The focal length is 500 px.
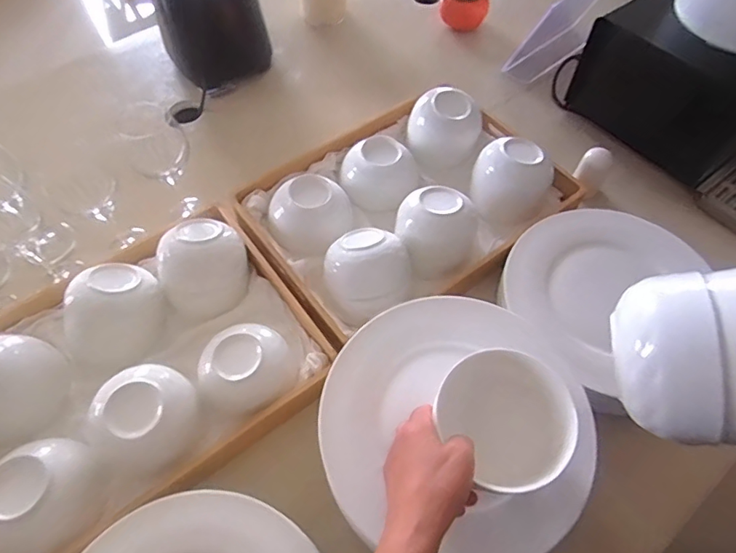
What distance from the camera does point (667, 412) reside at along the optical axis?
0.986ft

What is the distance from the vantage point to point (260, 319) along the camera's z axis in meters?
0.636

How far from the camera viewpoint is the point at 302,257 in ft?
2.222

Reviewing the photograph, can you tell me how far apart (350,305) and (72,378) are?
0.334 metres

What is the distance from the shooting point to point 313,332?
0.593m

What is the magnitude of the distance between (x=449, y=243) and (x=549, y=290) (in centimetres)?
13.1

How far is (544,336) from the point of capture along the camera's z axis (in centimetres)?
54.0

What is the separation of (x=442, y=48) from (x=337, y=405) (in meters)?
0.744

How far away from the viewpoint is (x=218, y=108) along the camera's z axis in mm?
873

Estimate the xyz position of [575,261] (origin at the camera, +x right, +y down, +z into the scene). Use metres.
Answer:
(0.259, -0.019, 0.628)

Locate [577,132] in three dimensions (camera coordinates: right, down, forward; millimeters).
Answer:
(371, -254, 891)

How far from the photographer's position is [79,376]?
592 mm

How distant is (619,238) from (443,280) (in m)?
0.233

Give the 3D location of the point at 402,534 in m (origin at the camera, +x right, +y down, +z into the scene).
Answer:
(0.023, 0.168, 0.328)

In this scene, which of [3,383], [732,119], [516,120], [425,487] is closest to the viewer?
[425,487]

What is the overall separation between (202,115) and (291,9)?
1.114 ft

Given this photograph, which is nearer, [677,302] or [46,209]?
[677,302]

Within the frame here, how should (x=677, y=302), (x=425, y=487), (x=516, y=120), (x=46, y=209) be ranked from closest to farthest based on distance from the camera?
(x=677, y=302)
(x=425, y=487)
(x=46, y=209)
(x=516, y=120)

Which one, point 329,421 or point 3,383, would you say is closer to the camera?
point 329,421

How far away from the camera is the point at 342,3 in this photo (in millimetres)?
974

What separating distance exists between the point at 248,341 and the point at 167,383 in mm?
92

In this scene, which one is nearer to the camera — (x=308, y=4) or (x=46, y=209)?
(x=46, y=209)

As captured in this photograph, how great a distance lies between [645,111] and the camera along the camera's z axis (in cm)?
80.5
